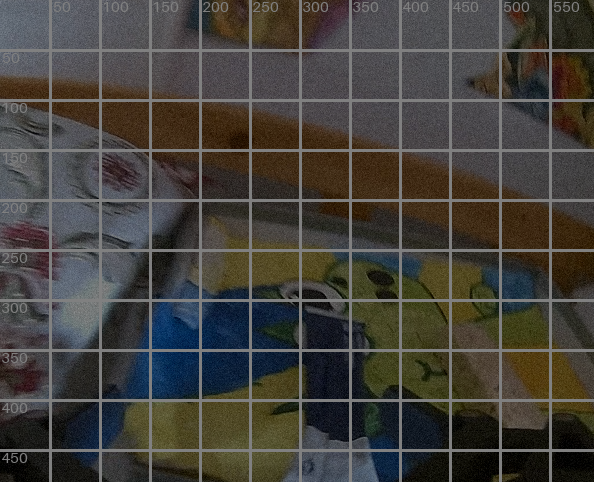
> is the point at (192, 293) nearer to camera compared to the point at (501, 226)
yes
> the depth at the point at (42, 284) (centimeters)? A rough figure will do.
Its depth is about 20 centimetres.
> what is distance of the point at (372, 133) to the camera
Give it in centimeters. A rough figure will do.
I'd estimate 44 centimetres.
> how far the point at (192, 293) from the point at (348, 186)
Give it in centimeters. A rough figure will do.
The distance is about 18 centimetres.
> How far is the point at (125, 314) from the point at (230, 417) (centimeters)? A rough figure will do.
About 10 centimetres, straight-line.
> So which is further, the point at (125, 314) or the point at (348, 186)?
The point at (348, 186).
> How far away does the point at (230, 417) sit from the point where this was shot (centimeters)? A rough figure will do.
22 centimetres, roughly.
